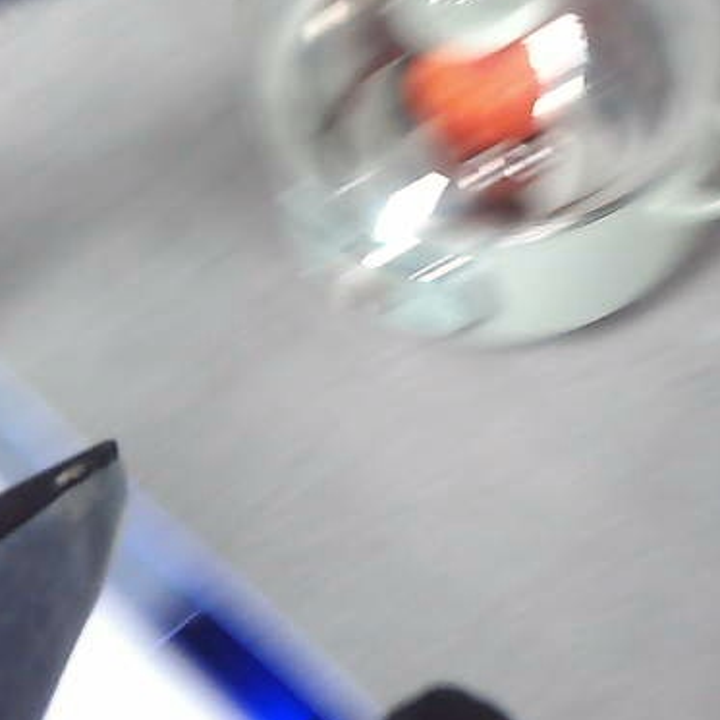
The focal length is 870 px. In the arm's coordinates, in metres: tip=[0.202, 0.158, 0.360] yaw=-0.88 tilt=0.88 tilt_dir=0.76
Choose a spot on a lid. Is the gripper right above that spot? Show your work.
Lid: pixel (491, 56)
Spot straight below the gripper: (481, 686)
Gap right in the image ≈ 0.013 m
Gap up in the image ≈ 0.278 m
Image right, in the arm's axes = (cos(yaw), sin(yaw)) = (cos(-0.88), sin(-0.88)) = (0.637, -0.771)
Image up, in the arm's axes = (-sin(yaw), cos(yaw)) = (0.771, 0.637)
Move = gap right × image right + gap up × image up = 0.013 × (0.637, -0.771) + 0.278 × (0.771, 0.637) = (0.223, 0.167) m
Goal = tip + move = (0.202, 0.158) + (0.223, 0.167) = (0.425, 0.325) m
Length of the move = √(0.223² + 0.167²) = 0.279 m
Lined up (within 0.02 m)? 0.279 ≥ 0.02, so no
